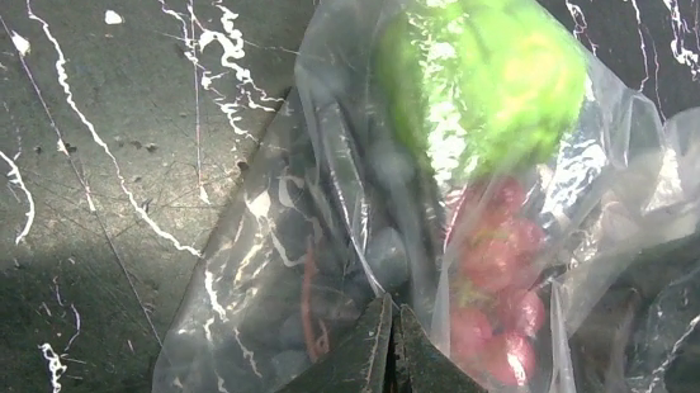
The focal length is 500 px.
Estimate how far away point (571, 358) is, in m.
0.181
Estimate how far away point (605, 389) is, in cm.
18.1
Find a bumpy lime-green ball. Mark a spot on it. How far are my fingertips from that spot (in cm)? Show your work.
Where the fingertips would meet: pixel (390, 315), depth ~ 14.9 cm
Bumpy lime-green ball: pixel (479, 71), depth ~ 15.4 cm
Forward = object depth - fingertip depth = 15.4 - 14.9 = 0.5 cm
Right of the fingertips ~ 2.8 cm
Down from the fingertips ~ -7.5 cm
Straight-line distance = sqrt(forward**2 + right**2 + down**2) = sqrt(0.5**2 + 2.8**2 + (-7.5)**2) = 8.0 cm
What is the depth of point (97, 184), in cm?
15.2
